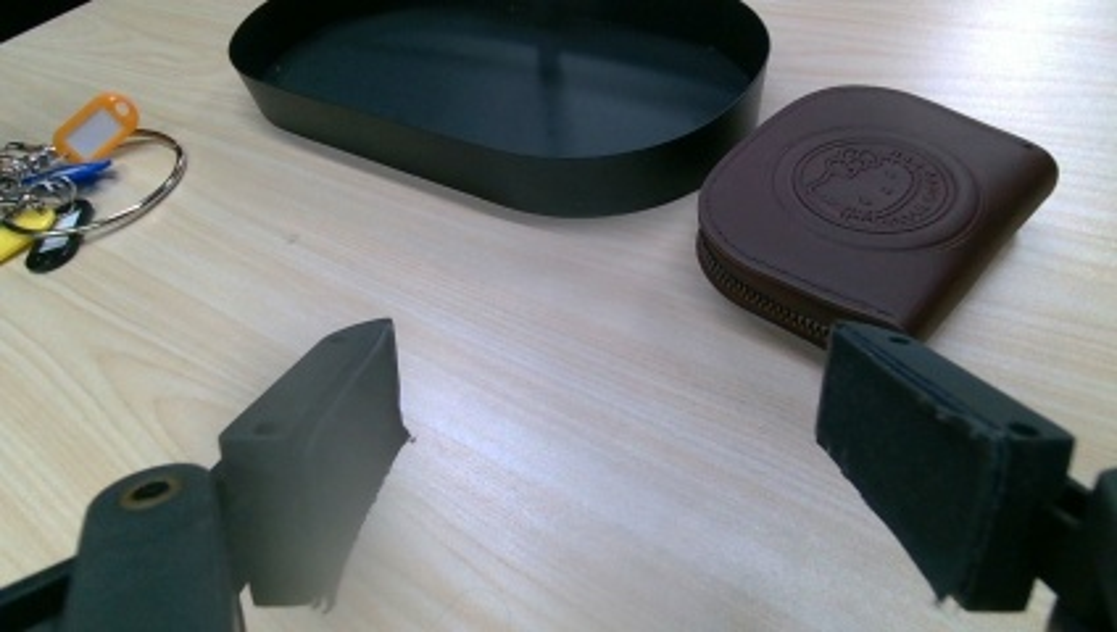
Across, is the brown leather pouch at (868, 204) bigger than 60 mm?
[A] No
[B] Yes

B

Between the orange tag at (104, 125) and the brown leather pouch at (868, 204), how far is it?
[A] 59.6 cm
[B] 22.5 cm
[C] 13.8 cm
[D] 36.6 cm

D

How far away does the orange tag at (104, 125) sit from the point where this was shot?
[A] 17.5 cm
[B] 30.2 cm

B

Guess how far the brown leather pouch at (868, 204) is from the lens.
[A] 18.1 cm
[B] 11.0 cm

A

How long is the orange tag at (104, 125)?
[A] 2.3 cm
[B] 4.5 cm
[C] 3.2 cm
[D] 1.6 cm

B

